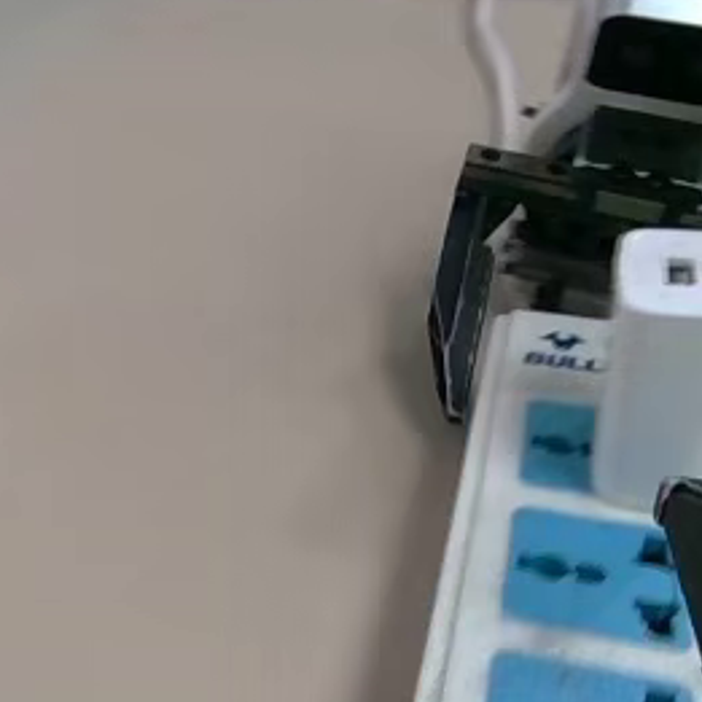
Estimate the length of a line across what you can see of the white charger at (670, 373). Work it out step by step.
True span ~ 5.5 cm
Endpoints: (658, 486), (686, 230)
Span in the image = sqrt((686 - 658)**2 + (486 - 230)**2) = 258 px
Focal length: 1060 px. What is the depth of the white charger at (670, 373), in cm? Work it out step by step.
Depth = focal length * true span / span in the image = 1060 * 5.5 / 258 = 22.6 cm
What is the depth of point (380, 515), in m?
0.27
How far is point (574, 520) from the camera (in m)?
0.22
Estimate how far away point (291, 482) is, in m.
0.28
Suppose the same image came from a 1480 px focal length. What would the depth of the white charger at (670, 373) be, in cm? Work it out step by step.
Depth = focal length * true span / span in the image = 1480 * 5.5 / 258 = 31.6 cm
